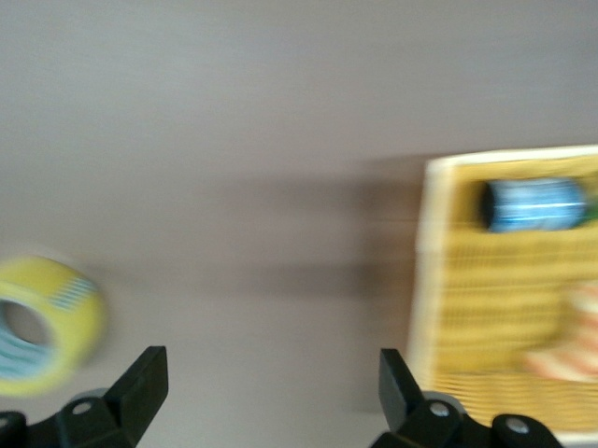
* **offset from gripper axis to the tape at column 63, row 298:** Left by 0.197 m, down by 0.022 m.
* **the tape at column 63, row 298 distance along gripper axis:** 0.151 m.
